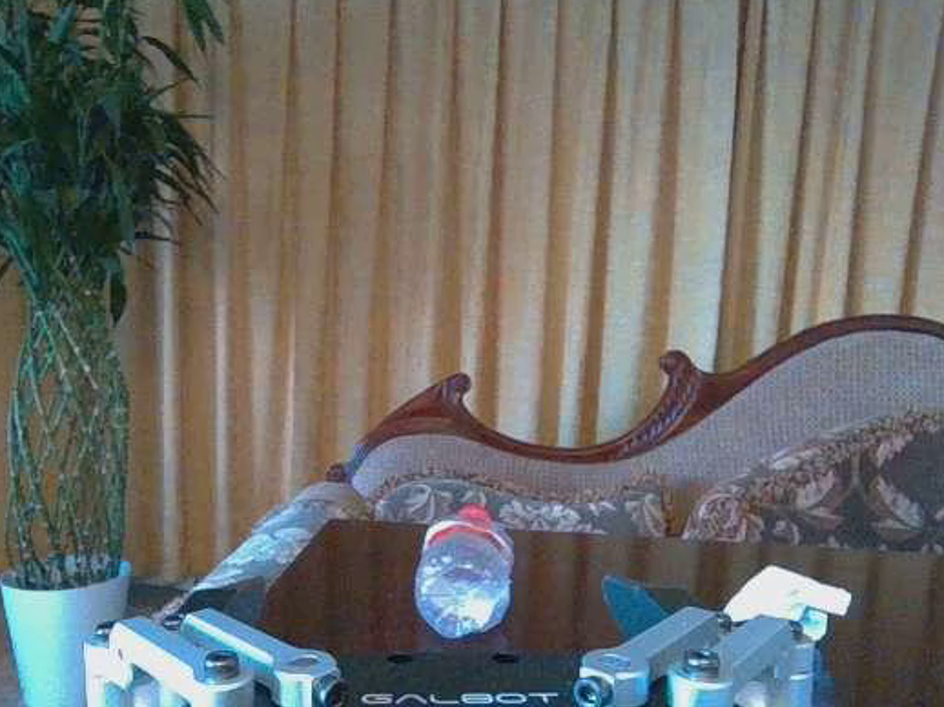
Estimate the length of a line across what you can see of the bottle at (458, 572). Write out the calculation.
True span: about 6.7 cm
Edge pixels: (416, 572), (511, 572)
Span in the image = 511 - 416 = 95 px
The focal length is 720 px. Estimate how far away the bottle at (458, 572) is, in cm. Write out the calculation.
Distance = focal length * true span / span in the image = 720 * 6.7 / 95 = 50.8 cm
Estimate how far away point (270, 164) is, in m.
2.430
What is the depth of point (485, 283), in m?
2.397
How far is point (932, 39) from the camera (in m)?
2.199
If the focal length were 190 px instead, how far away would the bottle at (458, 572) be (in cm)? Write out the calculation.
Distance = focal length * true span / span in the image = 190 * 6.7 / 95 = 13.4 cm
